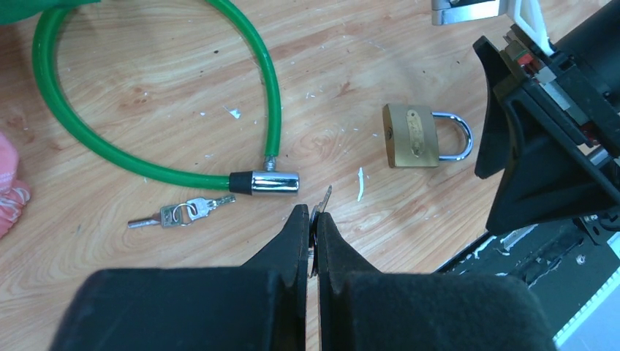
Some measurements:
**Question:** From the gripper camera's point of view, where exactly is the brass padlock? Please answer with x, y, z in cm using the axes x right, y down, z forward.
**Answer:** 9.8, -3.6, 32.0

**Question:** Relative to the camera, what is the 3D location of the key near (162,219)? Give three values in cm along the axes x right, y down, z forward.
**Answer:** -12.4, 3.3, 25.5

